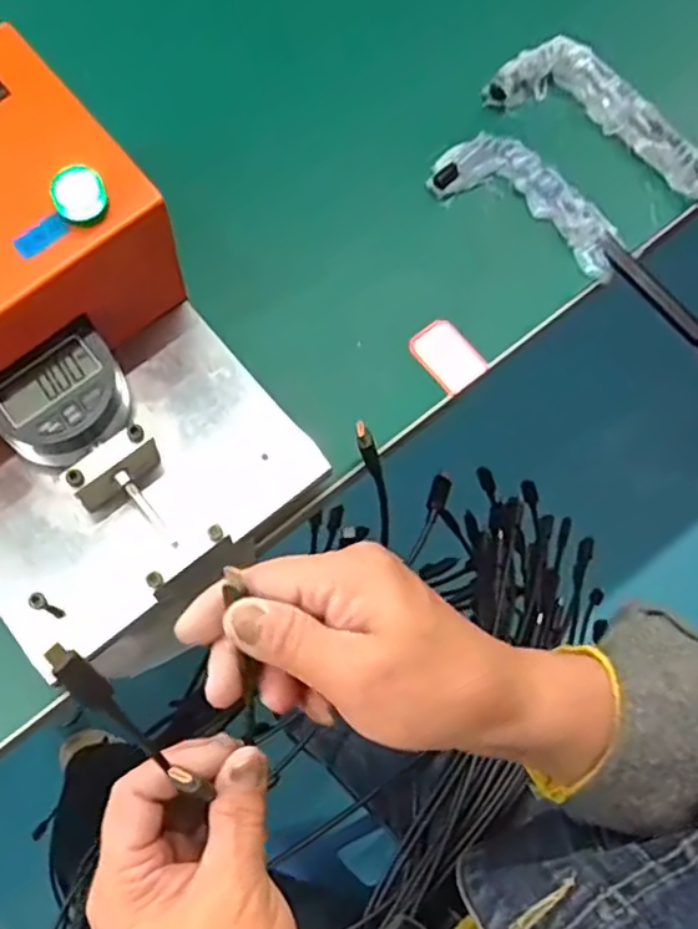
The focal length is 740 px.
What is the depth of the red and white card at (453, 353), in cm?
35.4
